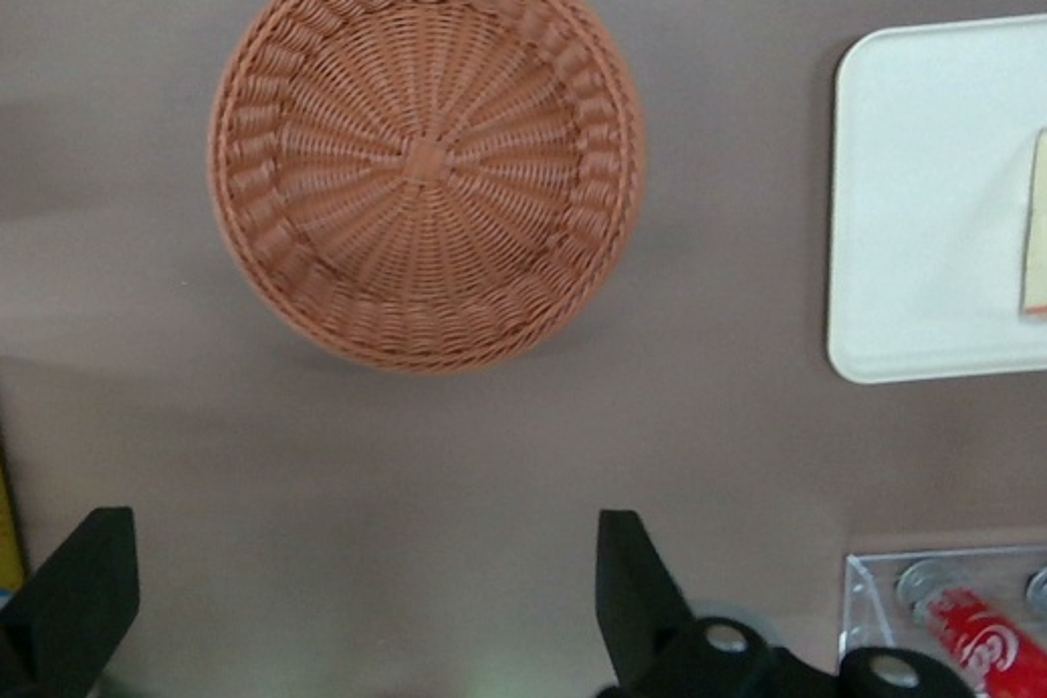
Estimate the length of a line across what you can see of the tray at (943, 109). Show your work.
Real span ~ 26.7 cm
Edge pixels: (949, 25), (949, 376)
Apparent span = 376 - 25 = 351 px
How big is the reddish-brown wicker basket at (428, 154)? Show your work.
Real span ~ 28.8 cm
Edge pixels: (273, 0), (580, 307)
Apparent span = sqrt((580 - 273)**2 + (307 - 0)**2) = 434 px
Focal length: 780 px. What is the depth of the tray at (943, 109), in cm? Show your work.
Distance from the camera = focal length * real span / apparent span = 780 * 26.7 / 351 = 59.3 cm
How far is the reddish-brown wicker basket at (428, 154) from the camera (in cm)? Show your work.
Distance from the camera = focal length * real span / apparent span = 780 * 28.8 / 434 = 51.8 cm
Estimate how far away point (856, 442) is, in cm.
62.9
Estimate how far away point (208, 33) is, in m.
0.56
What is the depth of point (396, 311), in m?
0.58
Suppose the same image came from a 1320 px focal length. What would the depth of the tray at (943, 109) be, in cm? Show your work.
Distance from the camera = focal length * real span / apparent span = 1320 * 26.7 / 351 = 100.4 cm
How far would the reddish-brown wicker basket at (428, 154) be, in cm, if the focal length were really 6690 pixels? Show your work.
Distance from the camera = focal length * real span / apparent span = 6690 * 28.8 / 434 = 443.9 cm
